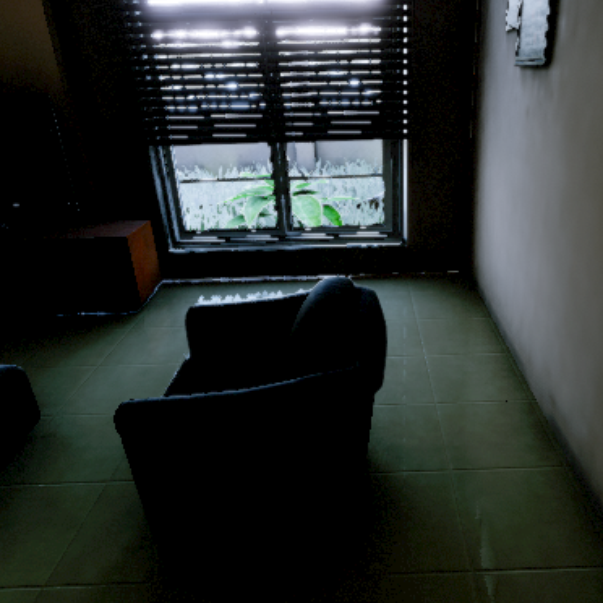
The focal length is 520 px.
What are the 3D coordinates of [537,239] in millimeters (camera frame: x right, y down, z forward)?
(1212, -320, 2493)

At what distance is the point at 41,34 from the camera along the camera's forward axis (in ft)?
12.7

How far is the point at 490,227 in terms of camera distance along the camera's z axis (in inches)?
136

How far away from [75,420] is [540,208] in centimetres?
260

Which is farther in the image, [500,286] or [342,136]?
[342,136]

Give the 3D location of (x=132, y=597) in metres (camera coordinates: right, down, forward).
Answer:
(-0.55, 1.00, 1.87)

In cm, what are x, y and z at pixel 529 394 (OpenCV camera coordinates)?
(124, 50, 264)

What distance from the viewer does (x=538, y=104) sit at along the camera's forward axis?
2.40 meters

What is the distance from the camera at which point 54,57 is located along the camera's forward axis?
3923mm

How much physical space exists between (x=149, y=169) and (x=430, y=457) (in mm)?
3126

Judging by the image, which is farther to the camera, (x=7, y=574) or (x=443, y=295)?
(x=443, y=295)

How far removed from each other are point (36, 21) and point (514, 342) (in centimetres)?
386

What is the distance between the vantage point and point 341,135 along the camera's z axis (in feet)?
13.0

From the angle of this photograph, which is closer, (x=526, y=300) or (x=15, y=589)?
(x=15, y=589)

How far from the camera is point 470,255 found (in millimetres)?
4155

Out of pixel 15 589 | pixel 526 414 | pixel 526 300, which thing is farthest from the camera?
pixel 526 300

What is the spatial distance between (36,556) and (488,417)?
199cm

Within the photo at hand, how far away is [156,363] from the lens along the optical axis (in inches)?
131

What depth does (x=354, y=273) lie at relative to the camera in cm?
443

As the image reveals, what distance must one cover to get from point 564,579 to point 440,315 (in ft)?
6.91

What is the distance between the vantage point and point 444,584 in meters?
1.73

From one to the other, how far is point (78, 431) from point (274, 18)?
292cm

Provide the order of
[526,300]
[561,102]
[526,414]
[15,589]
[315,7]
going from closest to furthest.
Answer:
[15,589] < [561,102] < [526,414] < [526,300] < [315,7]
